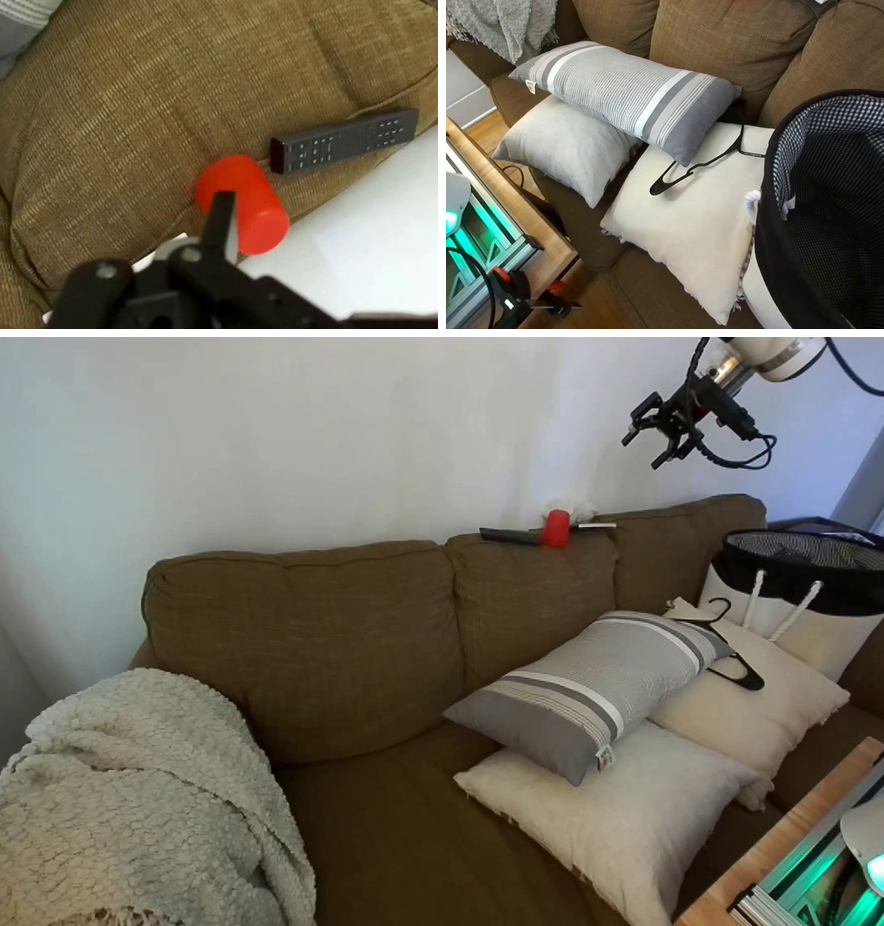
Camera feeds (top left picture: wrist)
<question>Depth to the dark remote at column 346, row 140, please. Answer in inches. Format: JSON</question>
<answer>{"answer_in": 20.5}</answer>
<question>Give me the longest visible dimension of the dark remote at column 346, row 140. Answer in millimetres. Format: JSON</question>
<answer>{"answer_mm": 185}</answer>
